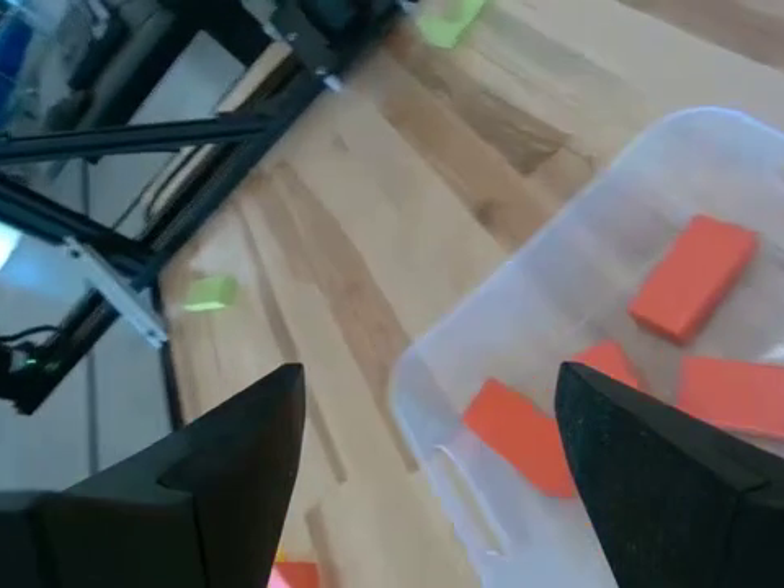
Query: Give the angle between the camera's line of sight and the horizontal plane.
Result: 46 deg.
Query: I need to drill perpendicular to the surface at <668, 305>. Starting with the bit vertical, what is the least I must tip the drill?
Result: 2 deg.
